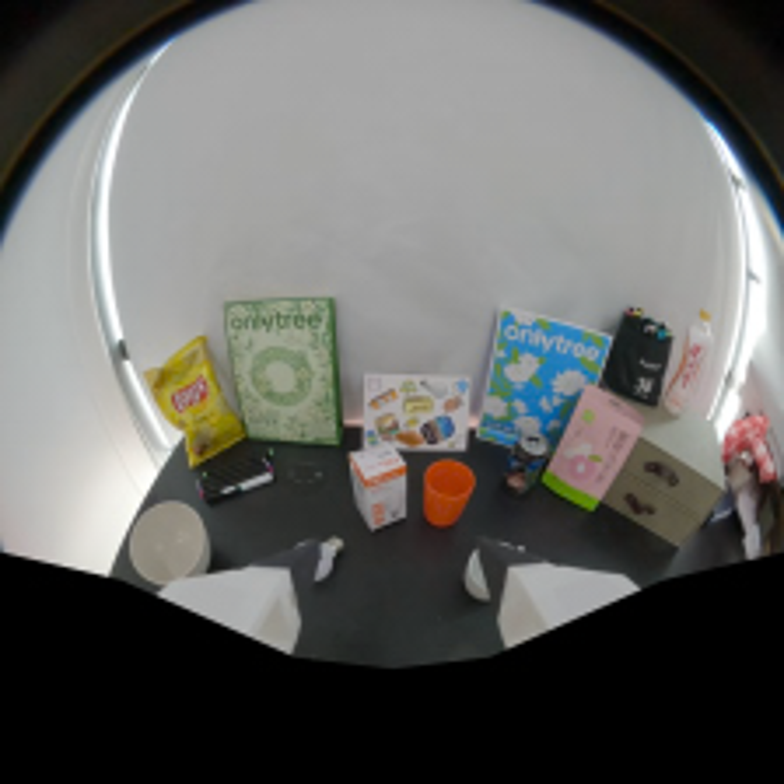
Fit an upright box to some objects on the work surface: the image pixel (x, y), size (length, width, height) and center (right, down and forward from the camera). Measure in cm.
1. white orange box: [379, 474], [6.6, 6.2, 12.8], [-2.2, 15.0, 43.0] cm
2. orange cup: [449, 484], [7.6, 6.7, 9.2], [8.0, 16.4, 44.6] cm

